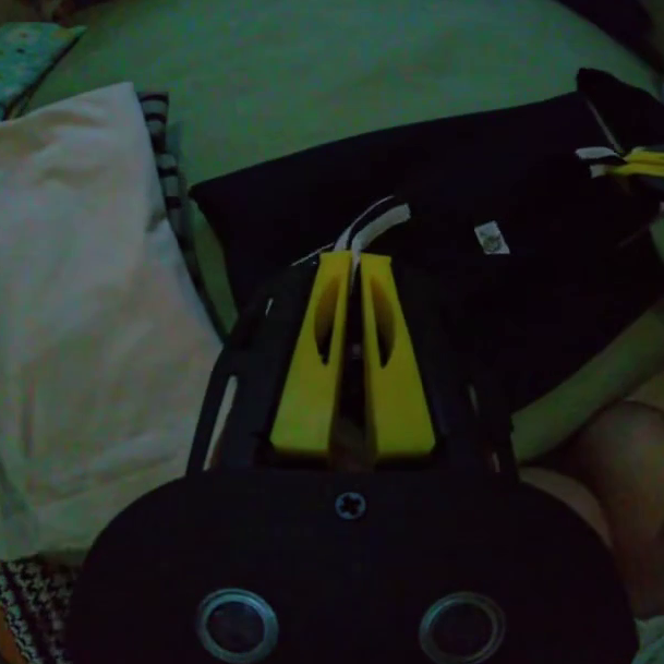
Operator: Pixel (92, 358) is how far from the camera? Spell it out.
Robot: Twenty-two centimetres
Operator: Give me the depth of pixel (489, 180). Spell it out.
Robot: Thirty-two centimetres
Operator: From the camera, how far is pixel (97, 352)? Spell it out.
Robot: Twenty-two centimetres
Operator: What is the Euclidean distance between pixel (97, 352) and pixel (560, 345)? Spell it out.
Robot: Forty-six centimetres
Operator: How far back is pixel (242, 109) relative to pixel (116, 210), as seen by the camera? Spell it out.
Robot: Fifteen centimetres
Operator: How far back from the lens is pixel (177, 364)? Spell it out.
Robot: Twenty-five centimetres
